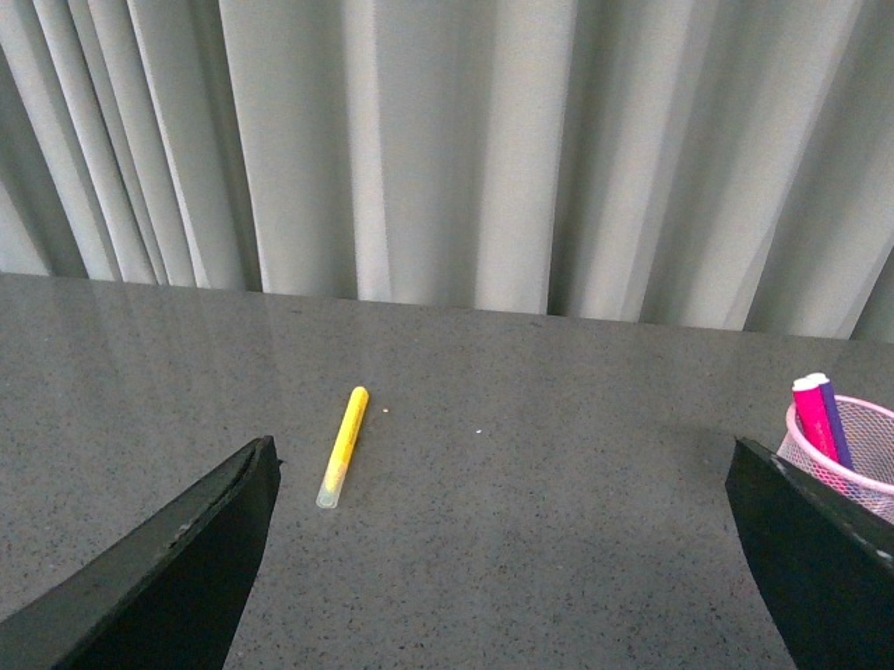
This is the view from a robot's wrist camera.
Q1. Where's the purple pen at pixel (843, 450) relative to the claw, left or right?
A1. The purple pen at pixel (843, 450)? right.

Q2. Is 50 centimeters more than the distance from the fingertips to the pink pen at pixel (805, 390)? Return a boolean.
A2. true

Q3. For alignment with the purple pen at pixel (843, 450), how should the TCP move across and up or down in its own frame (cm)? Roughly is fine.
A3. It's 26 centimeters to the right and 18 centimeters down.

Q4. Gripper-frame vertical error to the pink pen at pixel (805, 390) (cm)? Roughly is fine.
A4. The gripper's vertical error to the pink pen at pixel (805, 390), expressed in its own frame, is 14 centimeters down.

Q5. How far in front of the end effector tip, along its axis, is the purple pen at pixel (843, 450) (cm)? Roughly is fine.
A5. Approximately 21 centimeters.

